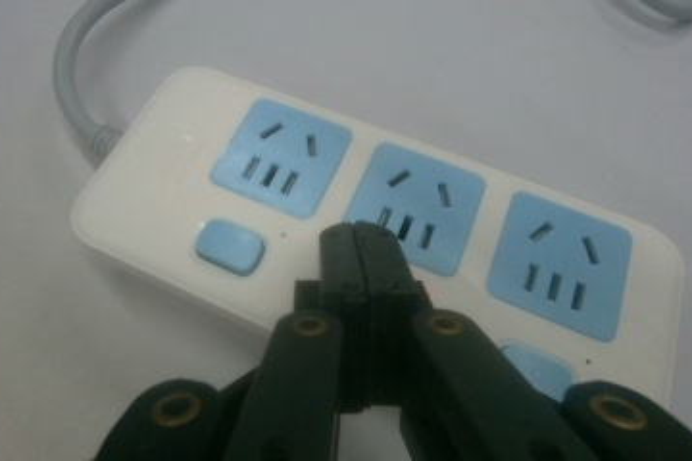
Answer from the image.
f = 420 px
If a spotlight crossed the photo starting at the right edge, would it light the blue switch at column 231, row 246 after or before lighting the centre?
After.
Would the left arm have the shorter reach to the power strip, if arms stood at the photo's left and right edges?
Yes.
If the picture were mirrored top-to-bottom, would the power strip then sit nearer the bottom edge than the blue switch?
Yes.
A hand reaching in from which edge of the photo is less likely to knock the power strip, left or right?
Right.
Would the blue switch have to move rightward in the picture to reach its centre?
Yes.
